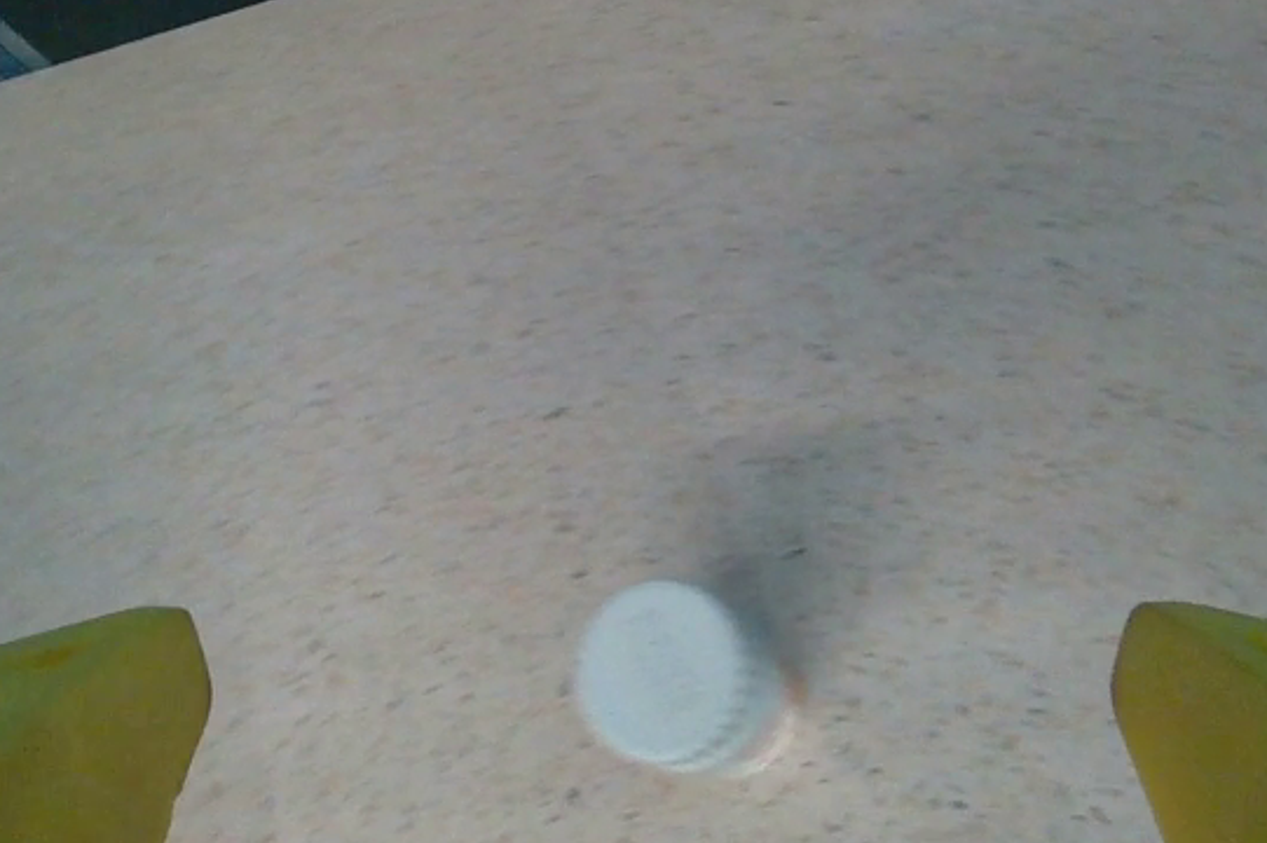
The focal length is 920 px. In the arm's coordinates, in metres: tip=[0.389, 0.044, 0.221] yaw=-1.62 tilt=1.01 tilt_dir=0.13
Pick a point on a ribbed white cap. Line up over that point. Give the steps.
Ribbed white cap: pixel (677, 689)
Going straight down, the gripper lands at: (852, 778)
Offset right in the image ≈ -0.029 m
Offset up in the image ≈ 0.015 m
Image right, in the arm's axes = (cos(yaw), sin(yaw)) = (cos(-1.62), sin(-1.62)) = (-0.049, -0.999)
Image up, in the arm's axes = (-sin(yaw), cos(yaw)) = (0.999, -0.049)
Move = offset right × image right + offset up × image up = -0.029 × (-0.049, -0.999) + 0.015 × (0.999, -0.049) = (0.016, 0.028) m
New position = tip + move = (0.389, 0.044) + (0.016, 0.028) = (0.405, 0.072) m
Length of the move = √(0.016² + 0.028²) = 0.032 m
Lined up to begin with (within 0.02 m)? 0.032 ≥ 0.02, so no
